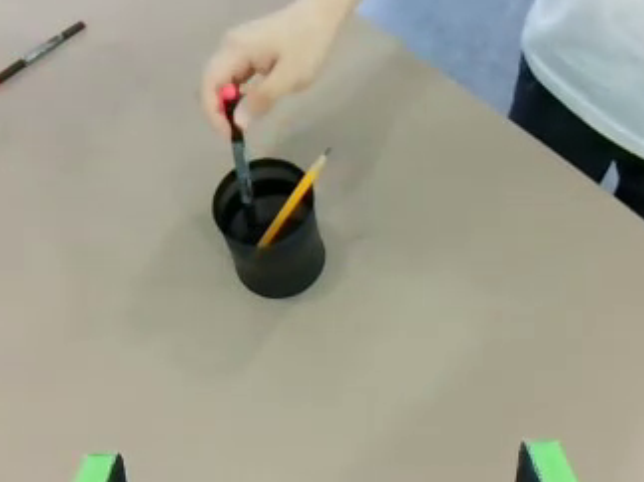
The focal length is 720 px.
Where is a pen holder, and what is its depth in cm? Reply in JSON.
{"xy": [278, 271], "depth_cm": 59.2}
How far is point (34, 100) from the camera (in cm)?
78.0
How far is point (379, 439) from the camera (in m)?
0.571
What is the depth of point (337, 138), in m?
0.707
